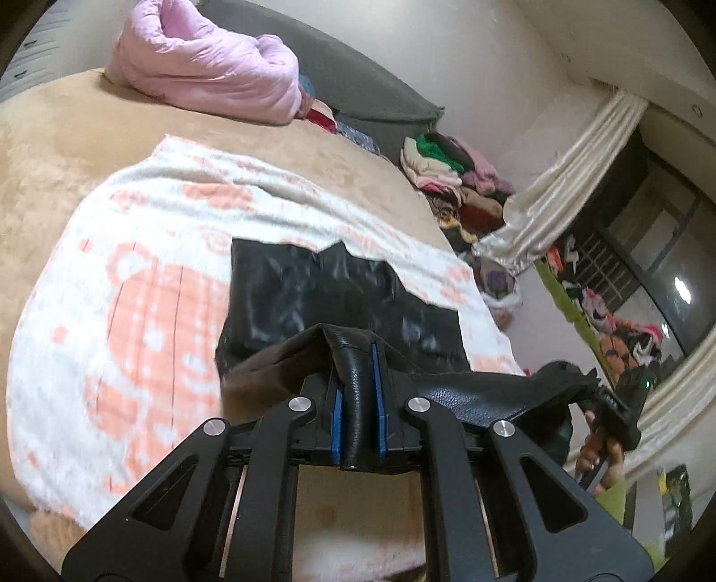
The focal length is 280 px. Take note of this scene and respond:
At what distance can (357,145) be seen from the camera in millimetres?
1645

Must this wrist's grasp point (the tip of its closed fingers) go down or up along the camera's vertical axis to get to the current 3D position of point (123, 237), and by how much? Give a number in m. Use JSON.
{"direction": "up", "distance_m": 0.096}

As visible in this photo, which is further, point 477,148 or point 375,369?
point 477,148

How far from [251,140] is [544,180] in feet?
6.811

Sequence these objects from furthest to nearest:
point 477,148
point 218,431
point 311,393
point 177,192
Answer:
point 477,148 > point 177,192 > point 311,393 > point 218,431

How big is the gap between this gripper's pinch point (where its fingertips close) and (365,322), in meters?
0.264

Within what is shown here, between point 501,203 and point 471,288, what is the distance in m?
1.431

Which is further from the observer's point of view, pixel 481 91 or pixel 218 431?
pixel 481 91

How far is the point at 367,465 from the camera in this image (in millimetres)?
69

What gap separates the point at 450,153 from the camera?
67.67 inches

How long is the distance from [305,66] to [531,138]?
2.203 m

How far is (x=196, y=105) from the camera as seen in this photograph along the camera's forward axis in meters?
0.650

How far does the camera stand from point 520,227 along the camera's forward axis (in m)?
1.825

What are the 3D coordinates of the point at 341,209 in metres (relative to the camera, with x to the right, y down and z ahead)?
(-0.041, -0.194, 0.684)

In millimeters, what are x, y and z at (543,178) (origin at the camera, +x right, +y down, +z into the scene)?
(1462, -838, 1682)

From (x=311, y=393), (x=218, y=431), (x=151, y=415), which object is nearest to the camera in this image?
(x=218, y=431)

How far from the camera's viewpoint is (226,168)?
0.494 metres

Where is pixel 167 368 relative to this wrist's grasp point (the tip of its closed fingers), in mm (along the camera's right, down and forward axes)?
(-180, 43, 75)

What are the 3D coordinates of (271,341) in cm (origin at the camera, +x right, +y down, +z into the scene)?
(-8.7, 5.7, 26.5)

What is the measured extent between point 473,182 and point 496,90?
117.2 cm

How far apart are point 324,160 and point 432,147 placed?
106.6 centimetres

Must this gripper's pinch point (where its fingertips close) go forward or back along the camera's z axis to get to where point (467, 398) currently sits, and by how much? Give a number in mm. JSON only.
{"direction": "back", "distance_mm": 29}

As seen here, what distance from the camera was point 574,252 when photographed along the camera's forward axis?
1.949 meters

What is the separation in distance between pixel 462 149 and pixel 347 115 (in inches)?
35.23

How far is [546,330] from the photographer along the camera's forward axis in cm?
165.3

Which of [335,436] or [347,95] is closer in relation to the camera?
[335,436]

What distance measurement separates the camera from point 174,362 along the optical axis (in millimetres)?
216
